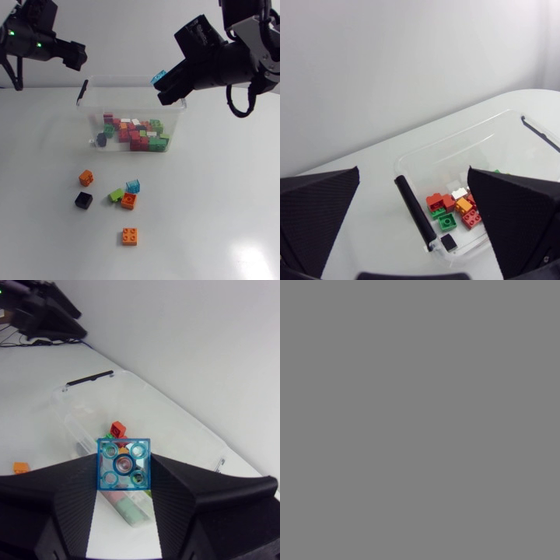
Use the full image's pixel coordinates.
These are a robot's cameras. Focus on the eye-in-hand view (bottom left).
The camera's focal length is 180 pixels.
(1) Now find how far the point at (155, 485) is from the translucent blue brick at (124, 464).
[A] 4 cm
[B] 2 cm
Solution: [B]
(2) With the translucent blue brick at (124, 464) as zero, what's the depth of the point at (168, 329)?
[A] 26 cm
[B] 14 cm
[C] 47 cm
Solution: [C]
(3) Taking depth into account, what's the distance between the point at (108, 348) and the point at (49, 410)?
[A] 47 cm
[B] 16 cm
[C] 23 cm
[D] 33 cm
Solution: [A]
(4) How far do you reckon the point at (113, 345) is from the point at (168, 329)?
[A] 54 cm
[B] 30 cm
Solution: [B]
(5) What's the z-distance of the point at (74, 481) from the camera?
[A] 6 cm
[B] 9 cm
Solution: [A]
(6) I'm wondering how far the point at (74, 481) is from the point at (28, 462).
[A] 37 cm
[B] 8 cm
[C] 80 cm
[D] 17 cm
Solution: [A]
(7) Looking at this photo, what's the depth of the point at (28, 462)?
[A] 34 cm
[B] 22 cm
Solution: [A]
